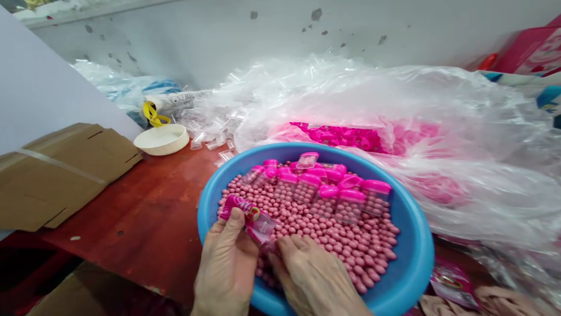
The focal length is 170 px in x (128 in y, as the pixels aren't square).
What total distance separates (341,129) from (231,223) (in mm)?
429

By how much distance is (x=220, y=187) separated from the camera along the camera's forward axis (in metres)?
0.314

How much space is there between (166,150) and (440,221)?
0.626 metres

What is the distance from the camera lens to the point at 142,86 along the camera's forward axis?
1.674 ft

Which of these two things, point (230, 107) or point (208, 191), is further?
point (230, 107)

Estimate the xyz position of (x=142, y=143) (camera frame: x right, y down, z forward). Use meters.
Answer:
(-0.513, -0.069, 0.544)

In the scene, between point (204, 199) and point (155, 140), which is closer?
point (204, 199)

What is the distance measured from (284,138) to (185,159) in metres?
0.333

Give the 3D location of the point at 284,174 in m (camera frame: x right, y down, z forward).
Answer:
(0.006, 0.043, 0.347)

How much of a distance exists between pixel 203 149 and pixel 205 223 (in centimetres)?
35.9

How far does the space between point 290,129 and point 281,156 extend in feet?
0.310

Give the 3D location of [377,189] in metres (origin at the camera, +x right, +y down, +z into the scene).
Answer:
(0.161, 0.068, 0.318)

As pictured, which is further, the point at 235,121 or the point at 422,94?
the point at 235,121

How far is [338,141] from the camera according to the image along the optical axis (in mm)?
480

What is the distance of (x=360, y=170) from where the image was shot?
0.351 metres

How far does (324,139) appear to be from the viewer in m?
0.464

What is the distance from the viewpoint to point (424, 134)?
370 mm

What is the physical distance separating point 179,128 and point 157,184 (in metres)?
0.276

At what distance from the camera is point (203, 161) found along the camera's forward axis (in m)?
0.493

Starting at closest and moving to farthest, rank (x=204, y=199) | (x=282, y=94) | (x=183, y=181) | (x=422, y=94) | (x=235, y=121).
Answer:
(x=204, y=199)
(x=422, y=94)
(x=183, y=181)
(x=282, y=94)
(x=235, y=121)

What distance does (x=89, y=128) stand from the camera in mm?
331

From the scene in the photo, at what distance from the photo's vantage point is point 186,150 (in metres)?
0.525

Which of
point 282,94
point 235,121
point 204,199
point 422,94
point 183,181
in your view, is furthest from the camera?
point 235,121
